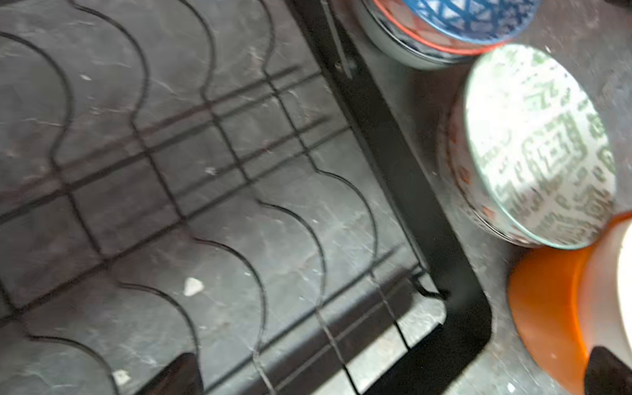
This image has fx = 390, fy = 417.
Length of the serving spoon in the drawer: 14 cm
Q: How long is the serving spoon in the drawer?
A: The serving spoon in the drawer is 14 cm long.
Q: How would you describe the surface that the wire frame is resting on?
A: It is a dark grey surface with pale, marble-like veins and small light specks.
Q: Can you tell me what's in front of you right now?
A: I see an empty black wire rack on a grey surface, with several colourful bowls and an orange and white item to its right.
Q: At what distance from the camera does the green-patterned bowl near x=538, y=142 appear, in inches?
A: Maybe 9.7 inches.
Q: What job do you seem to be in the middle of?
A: I seem to be putting bowls or other dishes into a black wire rack, or taking them out of it.
